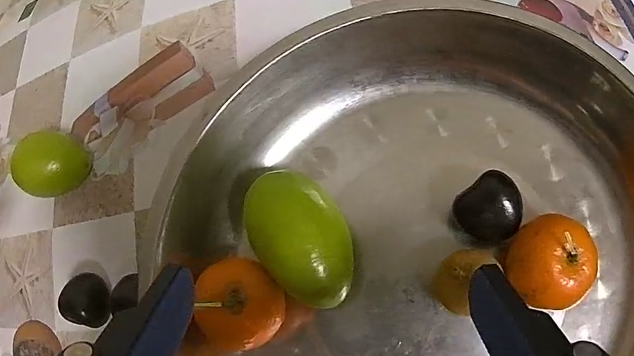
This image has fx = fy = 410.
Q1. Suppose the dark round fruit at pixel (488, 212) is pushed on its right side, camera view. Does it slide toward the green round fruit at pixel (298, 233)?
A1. Yes.

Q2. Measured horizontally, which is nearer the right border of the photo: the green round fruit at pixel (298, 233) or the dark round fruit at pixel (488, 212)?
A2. The dark round fruit.

